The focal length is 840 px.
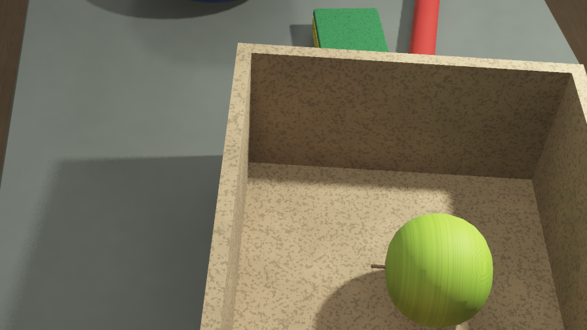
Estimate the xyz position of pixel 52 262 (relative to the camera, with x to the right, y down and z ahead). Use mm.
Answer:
(-180, 73, 630)

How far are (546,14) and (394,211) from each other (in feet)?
1.102

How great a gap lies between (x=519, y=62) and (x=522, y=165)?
10.4 centimetres

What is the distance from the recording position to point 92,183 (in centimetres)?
68.7

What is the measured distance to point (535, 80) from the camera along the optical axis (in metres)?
0.633

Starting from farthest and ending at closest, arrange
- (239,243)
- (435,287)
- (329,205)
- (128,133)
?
(128,133), (329,205), (239,243), (435,287)

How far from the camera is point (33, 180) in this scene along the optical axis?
2.248 ft

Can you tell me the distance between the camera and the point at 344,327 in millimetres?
600

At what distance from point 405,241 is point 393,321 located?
71 millimetres

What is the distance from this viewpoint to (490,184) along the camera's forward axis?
0.704 meters

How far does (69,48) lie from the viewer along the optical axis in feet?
2.636

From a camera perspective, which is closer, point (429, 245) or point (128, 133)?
point (429, 245)

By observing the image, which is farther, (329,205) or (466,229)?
(329,205)

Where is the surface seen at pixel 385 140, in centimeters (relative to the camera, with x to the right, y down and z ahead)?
(7.5, -2.0, 68.3)

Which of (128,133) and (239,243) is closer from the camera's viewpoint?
(239,243)

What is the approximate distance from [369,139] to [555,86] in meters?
0.149

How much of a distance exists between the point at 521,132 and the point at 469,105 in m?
0.053

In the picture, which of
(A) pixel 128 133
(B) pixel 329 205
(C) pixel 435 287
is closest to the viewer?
(C) pixel 435 287

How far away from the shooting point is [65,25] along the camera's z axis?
0.828m

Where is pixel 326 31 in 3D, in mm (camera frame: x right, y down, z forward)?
(31, -127, 800)

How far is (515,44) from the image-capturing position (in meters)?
0.844

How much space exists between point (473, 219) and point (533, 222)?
49 millimetres

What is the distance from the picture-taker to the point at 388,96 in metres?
0.649
